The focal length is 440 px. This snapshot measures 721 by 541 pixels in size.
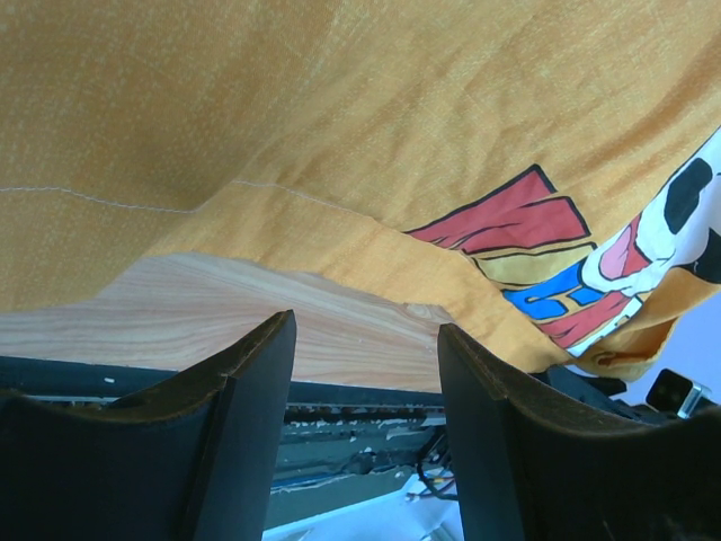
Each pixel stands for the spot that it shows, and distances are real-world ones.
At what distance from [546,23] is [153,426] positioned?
14.2cm

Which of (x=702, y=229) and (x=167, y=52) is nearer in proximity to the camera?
(x=167, y=52)

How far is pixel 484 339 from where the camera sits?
1.145 ft

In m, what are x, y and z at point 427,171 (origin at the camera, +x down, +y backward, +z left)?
(-0.041, -0.177, -0.024)

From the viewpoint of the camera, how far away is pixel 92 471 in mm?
46

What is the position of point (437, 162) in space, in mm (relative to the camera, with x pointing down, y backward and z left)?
(-44, -173, -28)

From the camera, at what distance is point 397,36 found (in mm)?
114

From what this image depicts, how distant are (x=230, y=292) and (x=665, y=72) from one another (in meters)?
0.193

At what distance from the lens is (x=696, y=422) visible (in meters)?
0.036

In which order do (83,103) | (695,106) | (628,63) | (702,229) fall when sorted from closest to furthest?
(83,103)
(628,63)
(695,106)
(702,229)

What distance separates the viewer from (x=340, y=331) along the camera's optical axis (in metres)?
0.280

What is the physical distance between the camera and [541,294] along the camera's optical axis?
28.5cm

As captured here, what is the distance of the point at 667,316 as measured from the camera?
0.377m

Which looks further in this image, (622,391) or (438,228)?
(622,391)

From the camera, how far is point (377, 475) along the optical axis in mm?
459

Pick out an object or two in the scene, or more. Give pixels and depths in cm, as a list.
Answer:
- hem [339,225]: 19.8 cm

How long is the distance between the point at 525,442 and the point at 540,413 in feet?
0.036

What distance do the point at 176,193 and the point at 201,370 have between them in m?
0.052
